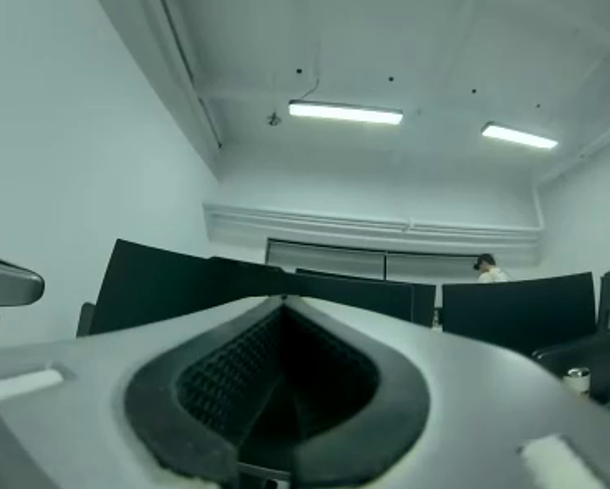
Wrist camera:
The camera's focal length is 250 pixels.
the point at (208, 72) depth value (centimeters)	244
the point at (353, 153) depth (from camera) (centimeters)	364
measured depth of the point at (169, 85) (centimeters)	209
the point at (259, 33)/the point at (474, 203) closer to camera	point at (259, 33)
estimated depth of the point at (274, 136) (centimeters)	354
